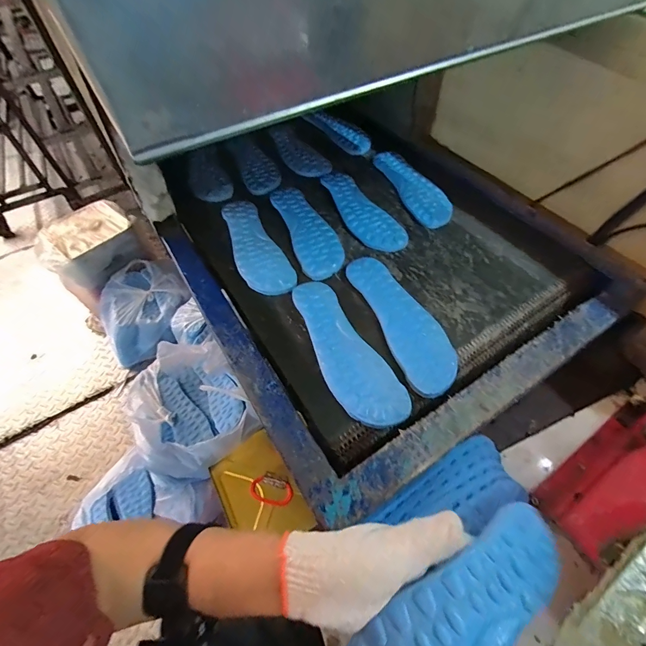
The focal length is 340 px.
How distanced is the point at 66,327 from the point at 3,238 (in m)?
0.696

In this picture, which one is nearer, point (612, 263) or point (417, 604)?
point (417, 604)

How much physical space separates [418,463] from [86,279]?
1.283m

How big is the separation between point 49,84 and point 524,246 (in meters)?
2.515

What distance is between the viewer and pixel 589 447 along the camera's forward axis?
0.481 metres

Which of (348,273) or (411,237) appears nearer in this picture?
(348,273)

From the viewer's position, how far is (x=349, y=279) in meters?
0.539

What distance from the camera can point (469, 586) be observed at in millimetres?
247

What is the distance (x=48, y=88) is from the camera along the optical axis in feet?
6.157

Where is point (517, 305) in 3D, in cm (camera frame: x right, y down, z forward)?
(28.9, -2.6, 51.0)

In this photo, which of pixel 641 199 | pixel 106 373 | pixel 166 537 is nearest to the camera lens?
pixel 166 537

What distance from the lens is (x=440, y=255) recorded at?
57.5cm

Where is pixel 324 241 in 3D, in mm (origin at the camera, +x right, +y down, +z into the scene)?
(3, -140, 587)

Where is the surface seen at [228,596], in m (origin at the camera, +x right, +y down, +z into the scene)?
(-0.069, 0.201, 0.252)

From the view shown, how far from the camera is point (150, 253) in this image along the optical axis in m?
1.279

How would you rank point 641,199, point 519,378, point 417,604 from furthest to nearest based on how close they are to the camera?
point 641,199
point 519,378
point 417,604

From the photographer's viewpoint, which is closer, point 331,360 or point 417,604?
point 417,604

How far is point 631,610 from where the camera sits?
9.35 inches

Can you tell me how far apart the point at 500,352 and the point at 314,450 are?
0.959 ft

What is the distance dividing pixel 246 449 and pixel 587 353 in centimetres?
70.4

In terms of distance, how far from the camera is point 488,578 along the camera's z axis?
0.825ft

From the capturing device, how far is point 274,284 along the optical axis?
1.760ft

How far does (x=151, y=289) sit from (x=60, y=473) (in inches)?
24.99
